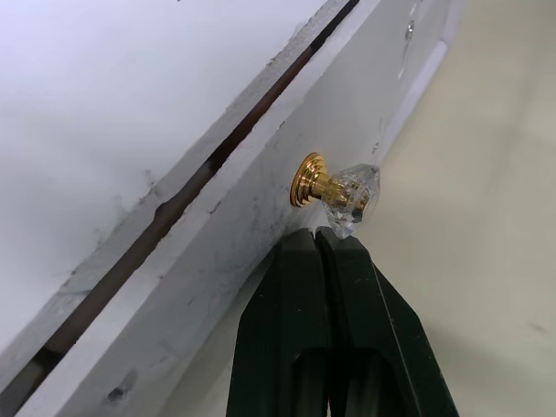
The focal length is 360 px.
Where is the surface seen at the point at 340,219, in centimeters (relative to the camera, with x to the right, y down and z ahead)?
(1.4, 0.3, 7.8)

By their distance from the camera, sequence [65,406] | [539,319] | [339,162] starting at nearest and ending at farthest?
[65,406], [339,162], [539,319]

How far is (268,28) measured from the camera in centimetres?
6.8

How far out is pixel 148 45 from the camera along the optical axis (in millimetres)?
72

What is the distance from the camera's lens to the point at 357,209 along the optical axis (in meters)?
0.08

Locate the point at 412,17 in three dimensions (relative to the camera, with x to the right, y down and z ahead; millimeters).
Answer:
(40, -57, 106)

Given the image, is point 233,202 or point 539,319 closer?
point 233,202

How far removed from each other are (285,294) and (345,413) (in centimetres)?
2.2

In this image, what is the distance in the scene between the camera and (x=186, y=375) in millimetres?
77

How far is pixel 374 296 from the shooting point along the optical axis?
65mm

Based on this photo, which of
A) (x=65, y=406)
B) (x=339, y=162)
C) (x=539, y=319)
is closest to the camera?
(x=65, y=406)

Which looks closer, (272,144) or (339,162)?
(272,144)

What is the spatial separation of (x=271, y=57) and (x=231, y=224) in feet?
0.10

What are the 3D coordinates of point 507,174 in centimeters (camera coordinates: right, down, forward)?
(11.6, -1.7, 17.9)

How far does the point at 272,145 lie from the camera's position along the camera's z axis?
0.06 metres

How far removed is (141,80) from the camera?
2.67 inches

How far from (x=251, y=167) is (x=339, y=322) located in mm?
31

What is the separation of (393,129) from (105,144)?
12.8 centimetres

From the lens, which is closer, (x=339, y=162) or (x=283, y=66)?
(x=283, y=66)

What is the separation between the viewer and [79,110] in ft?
0.22

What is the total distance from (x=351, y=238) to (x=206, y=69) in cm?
4.9

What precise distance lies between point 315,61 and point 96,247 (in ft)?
0.17

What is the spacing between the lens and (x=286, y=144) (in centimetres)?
6.9
